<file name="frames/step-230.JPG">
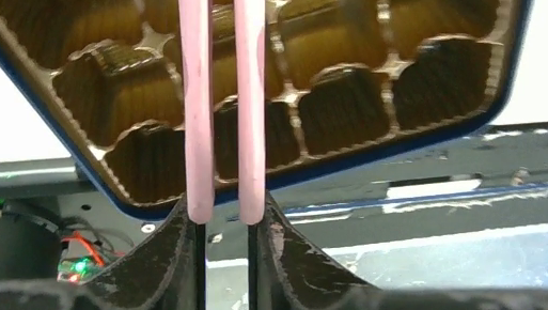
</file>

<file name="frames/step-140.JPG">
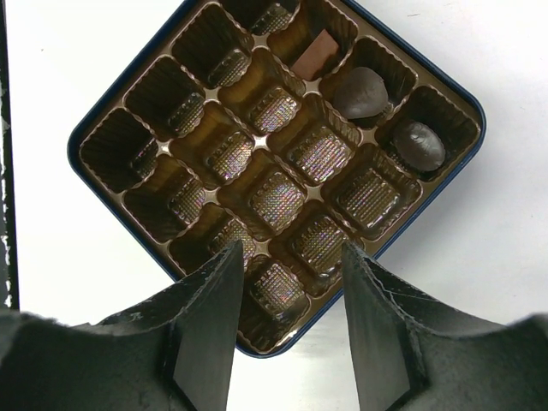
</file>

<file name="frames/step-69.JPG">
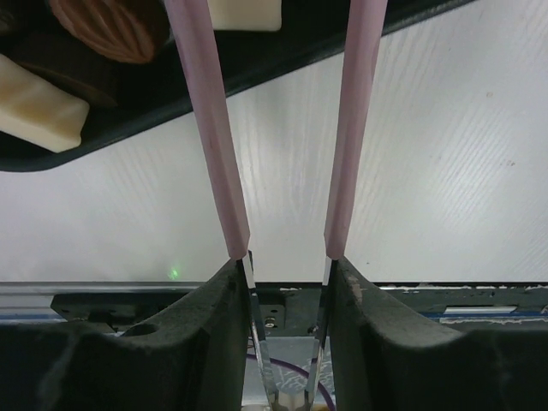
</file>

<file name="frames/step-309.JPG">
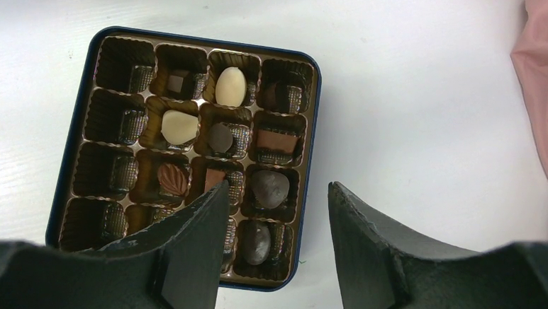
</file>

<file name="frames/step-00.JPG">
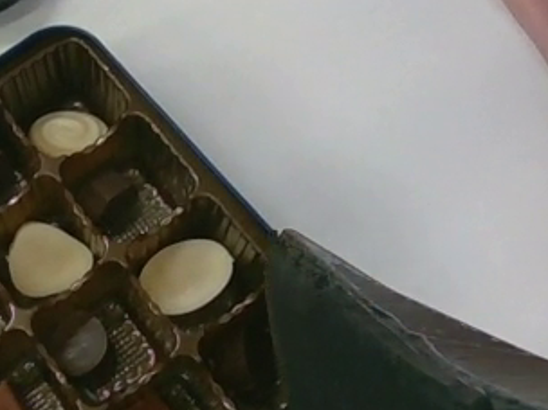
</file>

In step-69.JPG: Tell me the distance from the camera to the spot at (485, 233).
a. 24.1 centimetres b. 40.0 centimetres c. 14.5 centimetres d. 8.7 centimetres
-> a
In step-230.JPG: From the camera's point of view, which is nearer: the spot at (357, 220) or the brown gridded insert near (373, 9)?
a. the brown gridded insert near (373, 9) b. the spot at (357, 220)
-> a
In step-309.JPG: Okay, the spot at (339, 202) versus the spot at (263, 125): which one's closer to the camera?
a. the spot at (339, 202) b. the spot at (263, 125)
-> a
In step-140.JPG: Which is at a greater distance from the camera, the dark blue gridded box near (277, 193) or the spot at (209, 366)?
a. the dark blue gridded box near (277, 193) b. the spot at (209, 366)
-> a
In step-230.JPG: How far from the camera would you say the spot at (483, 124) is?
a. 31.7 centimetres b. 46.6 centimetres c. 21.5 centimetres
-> c
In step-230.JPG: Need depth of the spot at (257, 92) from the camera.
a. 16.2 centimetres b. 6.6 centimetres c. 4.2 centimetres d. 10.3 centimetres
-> d
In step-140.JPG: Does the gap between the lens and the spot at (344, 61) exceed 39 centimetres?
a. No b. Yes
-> a
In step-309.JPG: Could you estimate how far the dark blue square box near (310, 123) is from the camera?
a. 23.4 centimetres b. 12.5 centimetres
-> a
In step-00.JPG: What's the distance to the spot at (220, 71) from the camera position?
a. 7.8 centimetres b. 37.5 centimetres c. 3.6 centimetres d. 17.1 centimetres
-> b
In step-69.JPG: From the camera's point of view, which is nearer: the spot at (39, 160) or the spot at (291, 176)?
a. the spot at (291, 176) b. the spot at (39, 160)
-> b
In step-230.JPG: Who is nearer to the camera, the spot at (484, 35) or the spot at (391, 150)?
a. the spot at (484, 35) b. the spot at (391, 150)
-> a
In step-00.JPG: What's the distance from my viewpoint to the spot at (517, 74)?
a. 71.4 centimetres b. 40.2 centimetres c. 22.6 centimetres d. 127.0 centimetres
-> b
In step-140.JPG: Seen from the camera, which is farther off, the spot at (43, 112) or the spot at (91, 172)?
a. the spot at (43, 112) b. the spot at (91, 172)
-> a
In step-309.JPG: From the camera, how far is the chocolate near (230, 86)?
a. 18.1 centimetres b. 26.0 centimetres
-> b
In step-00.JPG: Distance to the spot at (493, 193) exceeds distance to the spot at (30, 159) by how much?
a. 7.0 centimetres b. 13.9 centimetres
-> a
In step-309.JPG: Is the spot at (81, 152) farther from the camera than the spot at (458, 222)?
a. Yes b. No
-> b
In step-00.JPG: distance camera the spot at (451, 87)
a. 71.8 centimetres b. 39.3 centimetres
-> b
